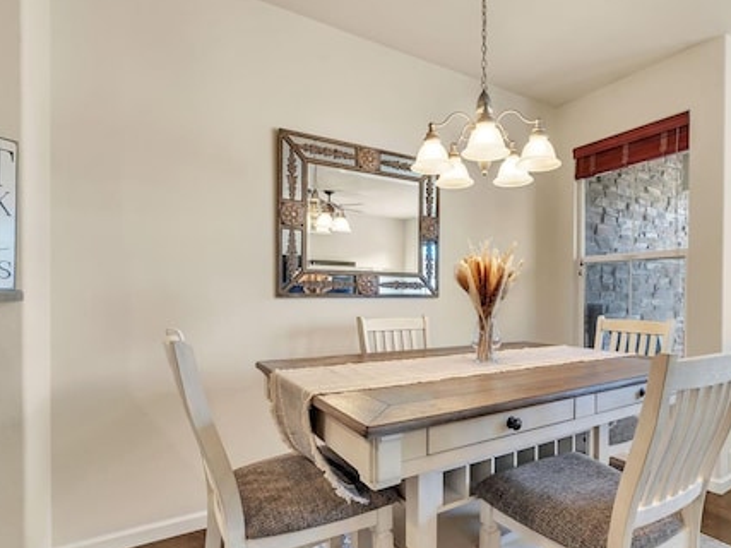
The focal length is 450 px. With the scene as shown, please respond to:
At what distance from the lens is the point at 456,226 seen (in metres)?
3.05

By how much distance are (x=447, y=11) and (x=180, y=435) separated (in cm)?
258

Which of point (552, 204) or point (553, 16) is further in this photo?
point (552, 204)

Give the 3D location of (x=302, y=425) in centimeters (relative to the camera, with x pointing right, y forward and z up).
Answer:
(-17, 133, -45)

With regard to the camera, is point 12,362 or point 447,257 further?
point 447,257

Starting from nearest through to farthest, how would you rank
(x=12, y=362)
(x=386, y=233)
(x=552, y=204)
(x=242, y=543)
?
(x=242, y=543) → (x=12, y=362) → (x=386, y=233) → (x=552, y=204)

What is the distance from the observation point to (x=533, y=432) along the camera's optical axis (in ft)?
4.11

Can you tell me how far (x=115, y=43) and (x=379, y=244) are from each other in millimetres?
1549

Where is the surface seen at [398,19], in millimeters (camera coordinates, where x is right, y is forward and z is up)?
(209, 2572, 1415)

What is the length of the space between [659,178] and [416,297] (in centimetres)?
188

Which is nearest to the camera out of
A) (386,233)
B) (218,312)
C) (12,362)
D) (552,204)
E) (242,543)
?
(242,543)

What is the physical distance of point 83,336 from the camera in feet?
6.89

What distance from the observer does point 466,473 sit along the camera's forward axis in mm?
1471

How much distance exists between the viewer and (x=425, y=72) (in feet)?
9.81

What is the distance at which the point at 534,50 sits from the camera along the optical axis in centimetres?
275

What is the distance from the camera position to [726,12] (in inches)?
87.1

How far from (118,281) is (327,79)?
153cm

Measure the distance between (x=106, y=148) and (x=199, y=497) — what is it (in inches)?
66.2

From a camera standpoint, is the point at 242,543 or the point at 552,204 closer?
the point at 242,543

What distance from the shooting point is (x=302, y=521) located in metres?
1.25

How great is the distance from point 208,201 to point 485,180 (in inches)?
75.4

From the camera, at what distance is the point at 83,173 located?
213 centimetres

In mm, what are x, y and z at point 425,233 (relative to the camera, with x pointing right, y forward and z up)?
(416, 2903, 256)
